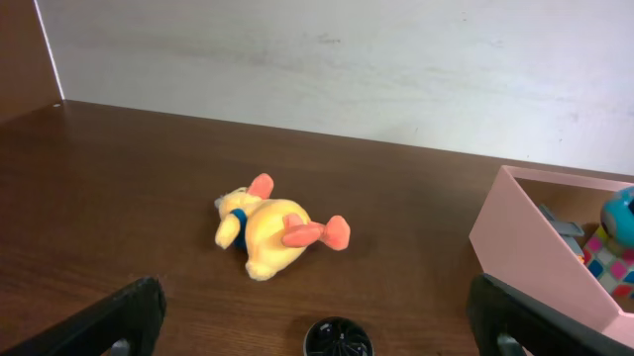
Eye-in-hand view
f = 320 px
If a vertical line is drawn on the image halfway between the yellow plush duck and the blue round toy, is the blue round toy to its left or right?
right
Would nudging the black disc rightward in the camera's view give it more room from the blue round toy?
no
If you cropped rows off the bottom of the photo one at a time, which of the blue round toy or the black disc would disappear first?
the black disc
When listing objects in order starting from the image's right edge, does the yellow plush duck come before or after the gripper?
after
